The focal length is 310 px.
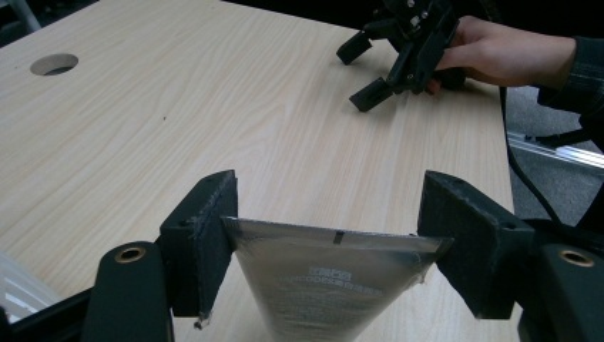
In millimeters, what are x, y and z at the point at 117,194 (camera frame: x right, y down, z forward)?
(-153, 19, 254)

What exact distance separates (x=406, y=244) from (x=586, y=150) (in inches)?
65.18

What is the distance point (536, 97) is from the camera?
4.999ft

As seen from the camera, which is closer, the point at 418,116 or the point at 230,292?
the point at 230,292

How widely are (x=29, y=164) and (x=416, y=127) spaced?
0.370m

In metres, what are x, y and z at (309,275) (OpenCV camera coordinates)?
(0.002, 0.026, 0.078)

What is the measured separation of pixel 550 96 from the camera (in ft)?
1.078

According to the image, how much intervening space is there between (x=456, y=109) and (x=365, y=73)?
118mm

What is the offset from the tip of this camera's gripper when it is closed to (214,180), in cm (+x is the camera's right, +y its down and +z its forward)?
(-3.5, -0.5, -2.3)

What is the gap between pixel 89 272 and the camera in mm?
212

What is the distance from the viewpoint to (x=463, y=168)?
0.298 meters

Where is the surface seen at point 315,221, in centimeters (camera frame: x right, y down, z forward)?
(1.1, 4.0, 24.9)

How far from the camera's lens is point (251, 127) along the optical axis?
1.036ft

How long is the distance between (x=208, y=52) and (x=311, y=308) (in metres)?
0.392

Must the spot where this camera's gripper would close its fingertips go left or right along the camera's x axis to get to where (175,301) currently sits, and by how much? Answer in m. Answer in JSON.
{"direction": "left", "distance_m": 0.038}

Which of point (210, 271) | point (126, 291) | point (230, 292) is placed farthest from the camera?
point (230, 292)

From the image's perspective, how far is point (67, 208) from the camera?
0.243m

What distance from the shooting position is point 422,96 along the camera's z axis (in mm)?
370

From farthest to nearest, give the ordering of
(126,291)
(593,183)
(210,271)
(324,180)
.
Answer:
1. (593,183)
2. (324,180)
3. (210,271)
4. (126,291)

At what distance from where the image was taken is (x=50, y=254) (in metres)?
0.218

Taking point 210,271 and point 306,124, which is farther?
point 306,124

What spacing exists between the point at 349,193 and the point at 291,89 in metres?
0.157

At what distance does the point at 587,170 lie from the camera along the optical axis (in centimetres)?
122.7

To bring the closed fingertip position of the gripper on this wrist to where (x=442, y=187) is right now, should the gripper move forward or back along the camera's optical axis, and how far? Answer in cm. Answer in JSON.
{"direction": "back", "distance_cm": 2.5}

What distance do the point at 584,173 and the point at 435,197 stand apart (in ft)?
5.121

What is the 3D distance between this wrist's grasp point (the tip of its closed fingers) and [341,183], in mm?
165

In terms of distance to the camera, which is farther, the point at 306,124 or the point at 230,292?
the point at 306,124
